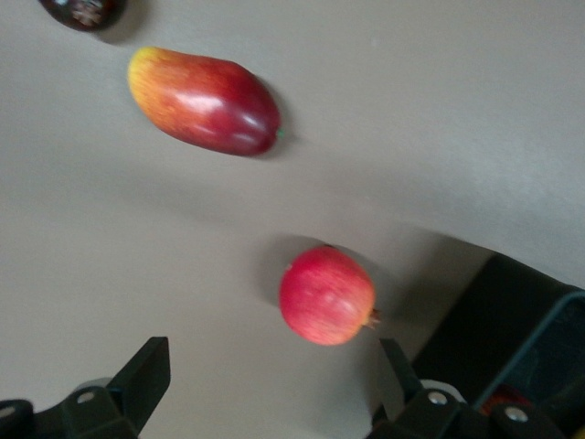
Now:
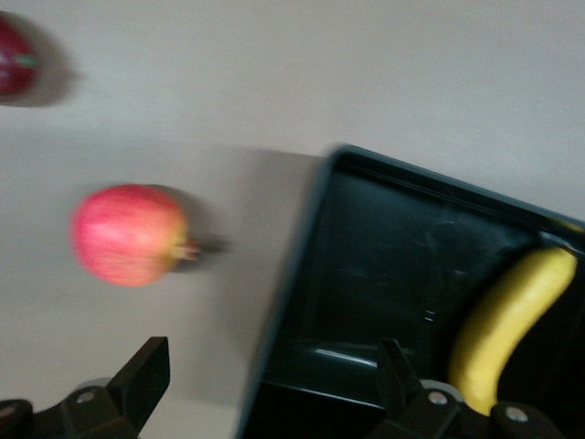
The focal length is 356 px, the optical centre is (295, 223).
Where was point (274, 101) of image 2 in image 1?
[471, 196]
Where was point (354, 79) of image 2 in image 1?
[551, 189]
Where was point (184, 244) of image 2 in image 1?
[371, 314]
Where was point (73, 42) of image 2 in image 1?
[306, 111]
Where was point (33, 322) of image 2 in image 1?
[195, 339]
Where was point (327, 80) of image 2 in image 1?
[526, 187]
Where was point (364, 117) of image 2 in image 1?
[549, 225]
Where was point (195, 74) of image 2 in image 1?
[407, 158]
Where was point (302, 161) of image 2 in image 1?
[479, 252]
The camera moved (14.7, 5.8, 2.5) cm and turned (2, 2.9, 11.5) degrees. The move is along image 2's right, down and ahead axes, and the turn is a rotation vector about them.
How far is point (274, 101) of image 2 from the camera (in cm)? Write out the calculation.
In image 1: (471, 196)
Lens distortion: small
Corrected for the turn = (471, 196) rotated by (-2, -2.9, -11.5) degrees = (441, 177)
Disparity in x = 441 − 274 = 167 px
Pixels from centre = 441 − 295 = 146 px
Depth = (focal length × move right − pixels from centre × move ahead) ÷ disparity = (356 × 14.7 − 146 × 2.5) ÷ 167 = (5233.2 − 365) ÷ 167 = 4868.2 ÷ 167 = 29.2 cm
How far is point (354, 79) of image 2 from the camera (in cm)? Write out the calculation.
In image 1: (551, 189)
Lens distortion: small
Corrected for the turn = (551, 189) rotated by (-2, -2.9, -11.5) degrees = (513, 156)
Disparity in x = 513 − 354 = 159 px
Pixels from centre = 513 − 295 = 218 px
Depth = (focal length × move right − pixels from centre × move ahead) ÷ disparity = (356 × 14.7 − 218 × 2.5) ÷ 159 = (5233.2 − 545) ÷ 159 = 4688.2 ÷ 159 = 29.5 cm
